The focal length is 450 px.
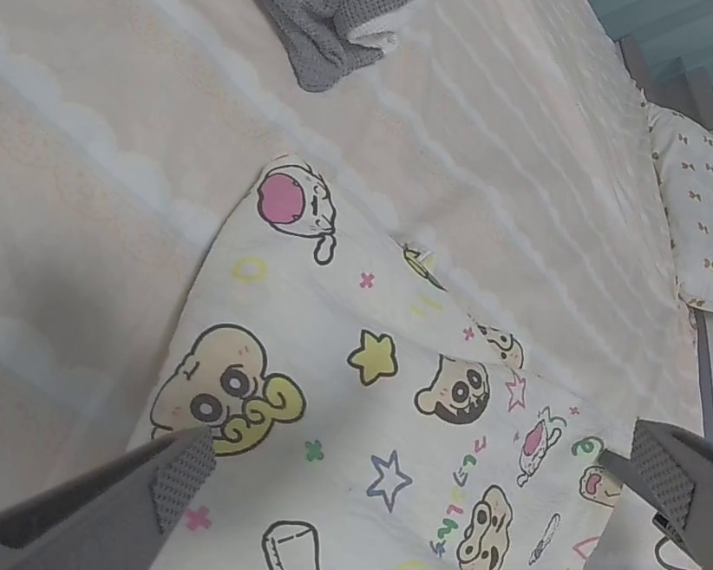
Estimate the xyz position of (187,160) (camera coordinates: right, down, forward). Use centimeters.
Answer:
(-7.3, -5.1, 18.3)

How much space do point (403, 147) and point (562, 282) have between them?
23.7cm

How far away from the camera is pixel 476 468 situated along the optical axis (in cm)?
21.1

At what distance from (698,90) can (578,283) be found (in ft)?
4.929

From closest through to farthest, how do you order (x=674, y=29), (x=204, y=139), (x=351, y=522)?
(x=351, y=522), (x=204, y=139), (x=674, y=29)

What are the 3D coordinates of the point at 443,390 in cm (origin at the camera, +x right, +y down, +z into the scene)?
(3.8, 4.7, 19.7)

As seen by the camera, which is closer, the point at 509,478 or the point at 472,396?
the point at 472,396

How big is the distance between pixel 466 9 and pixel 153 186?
1.232ft

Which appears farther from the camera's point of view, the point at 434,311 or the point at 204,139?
the point at 434,311

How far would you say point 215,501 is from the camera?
12.9cm

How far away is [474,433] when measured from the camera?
0.688 ft

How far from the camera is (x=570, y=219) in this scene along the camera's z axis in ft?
1.522

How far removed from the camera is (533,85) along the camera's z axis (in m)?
0.473

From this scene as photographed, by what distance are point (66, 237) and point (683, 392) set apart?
3.278 feet

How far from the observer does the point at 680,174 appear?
98.4cm

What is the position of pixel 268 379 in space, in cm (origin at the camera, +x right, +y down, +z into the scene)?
(-2.9, 3.1, 14.8)

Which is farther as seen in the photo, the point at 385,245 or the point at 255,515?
the point at 385,245

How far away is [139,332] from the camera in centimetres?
16.2

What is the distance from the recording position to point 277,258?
0.168m

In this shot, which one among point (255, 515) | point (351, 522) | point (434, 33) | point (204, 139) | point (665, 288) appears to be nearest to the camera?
point (255, 515)

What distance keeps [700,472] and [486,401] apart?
154mm

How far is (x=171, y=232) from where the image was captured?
0.576 feet

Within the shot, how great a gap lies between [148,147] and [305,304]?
92 millimetres
